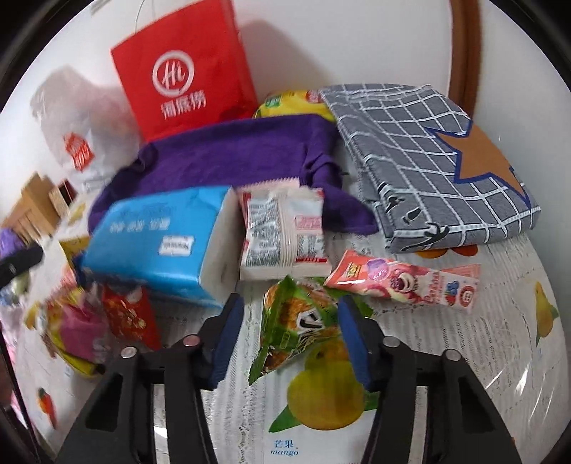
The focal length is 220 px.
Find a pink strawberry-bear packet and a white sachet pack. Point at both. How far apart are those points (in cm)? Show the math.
Pink strawberry-bear packet: pixel (403, 282), depth: about 13.2 cm
White sachet pack: pixel (282, 236), depth: about 15.2 cm
Gap in the image plane: about 8.8 cm
Depth gap = 15.2 - 13.2 = 2.0 cm
Straight-line distance = sqrt(gap in the image plane^2 + depth gap^2) = sqrt(8.8^2 + 2.0^2) = 9.0 cm
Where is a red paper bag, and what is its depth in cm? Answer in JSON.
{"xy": [186, 68], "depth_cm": 23.7}
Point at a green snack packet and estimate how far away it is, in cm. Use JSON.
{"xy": [300, 325], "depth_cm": 10.4}
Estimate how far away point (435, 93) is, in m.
0.253
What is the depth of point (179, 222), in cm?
14.1
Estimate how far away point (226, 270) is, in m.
0.153
